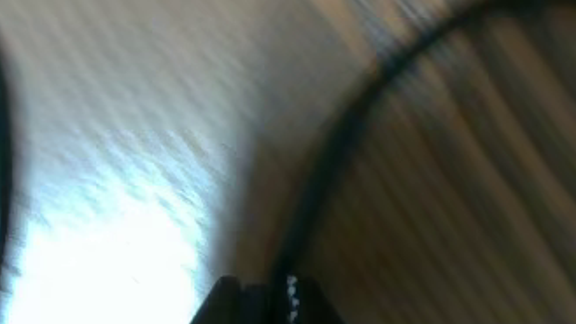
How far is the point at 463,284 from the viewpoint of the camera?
0.106m

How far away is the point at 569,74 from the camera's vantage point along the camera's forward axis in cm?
10.1

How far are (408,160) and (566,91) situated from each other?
0.099 ft

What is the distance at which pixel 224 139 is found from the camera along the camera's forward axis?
104mm

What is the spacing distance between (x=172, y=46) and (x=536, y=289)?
0.079 metres

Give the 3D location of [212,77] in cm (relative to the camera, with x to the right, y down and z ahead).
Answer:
(-1.4, -1.5, 10.2)

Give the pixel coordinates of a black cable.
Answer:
(412, 55)

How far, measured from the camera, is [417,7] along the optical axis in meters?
0.100

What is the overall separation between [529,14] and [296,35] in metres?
0.041

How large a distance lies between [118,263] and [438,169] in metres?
0.061

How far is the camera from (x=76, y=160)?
10.5 cm

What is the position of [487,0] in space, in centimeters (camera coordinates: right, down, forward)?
(3.5, -2.9, 9.9)

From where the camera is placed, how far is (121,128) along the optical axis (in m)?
0.104

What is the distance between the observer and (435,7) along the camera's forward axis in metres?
0.100

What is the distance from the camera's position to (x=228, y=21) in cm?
10.1
